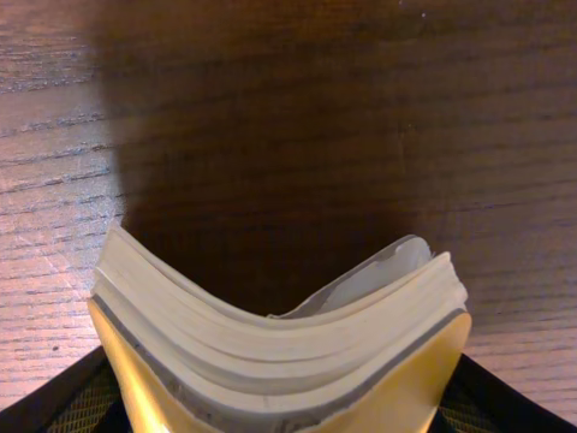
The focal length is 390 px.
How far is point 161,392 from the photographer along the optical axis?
2.60 inches

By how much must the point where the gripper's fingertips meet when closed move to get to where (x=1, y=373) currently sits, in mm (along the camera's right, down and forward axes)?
(-75, 8, 7)

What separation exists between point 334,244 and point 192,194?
3.0 centimetres

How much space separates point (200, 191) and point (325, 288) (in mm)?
34

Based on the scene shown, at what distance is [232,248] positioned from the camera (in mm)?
82

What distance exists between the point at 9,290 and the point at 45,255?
0.015m

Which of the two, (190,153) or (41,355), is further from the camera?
(41,355)

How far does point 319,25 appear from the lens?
0.199ft

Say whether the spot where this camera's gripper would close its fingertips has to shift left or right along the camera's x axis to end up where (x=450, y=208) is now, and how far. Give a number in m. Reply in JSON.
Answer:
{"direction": "right", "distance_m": 0.034}

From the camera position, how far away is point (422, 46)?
62 millimetres

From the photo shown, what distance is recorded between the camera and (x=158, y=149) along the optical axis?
0.071m

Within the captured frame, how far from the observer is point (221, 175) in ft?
0.241

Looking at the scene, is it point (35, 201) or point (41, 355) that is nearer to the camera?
point (35, 201)

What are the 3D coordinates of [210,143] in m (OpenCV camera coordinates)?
(-0.014, -0.013, 0.070)

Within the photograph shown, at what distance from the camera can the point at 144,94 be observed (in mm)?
66

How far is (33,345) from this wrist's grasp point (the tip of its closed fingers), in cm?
6.2

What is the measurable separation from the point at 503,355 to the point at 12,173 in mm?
118

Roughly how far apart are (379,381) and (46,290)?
0.075 meters

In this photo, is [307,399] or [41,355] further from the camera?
[41,355]

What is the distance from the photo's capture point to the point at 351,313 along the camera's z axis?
7.1 centimetres

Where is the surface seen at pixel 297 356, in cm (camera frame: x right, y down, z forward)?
(0.2, 2.4, 6.8)

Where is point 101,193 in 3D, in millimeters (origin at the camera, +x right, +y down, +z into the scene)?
(-37, -5, 75)

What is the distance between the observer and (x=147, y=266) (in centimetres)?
7.2

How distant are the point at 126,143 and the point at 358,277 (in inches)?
2.03
